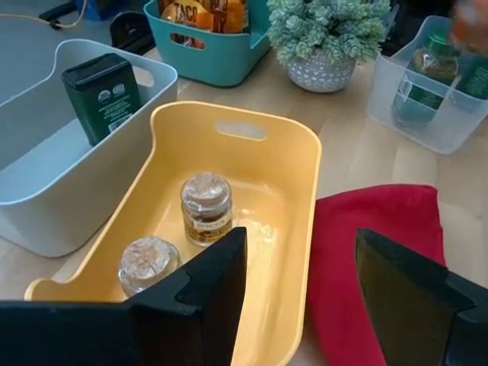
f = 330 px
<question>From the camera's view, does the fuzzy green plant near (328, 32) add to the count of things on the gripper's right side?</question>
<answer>Yes</answer>
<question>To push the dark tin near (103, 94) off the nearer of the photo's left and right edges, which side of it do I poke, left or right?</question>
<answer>Right</answer>
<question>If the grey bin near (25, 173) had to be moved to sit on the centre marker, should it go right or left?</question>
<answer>Right</answer>
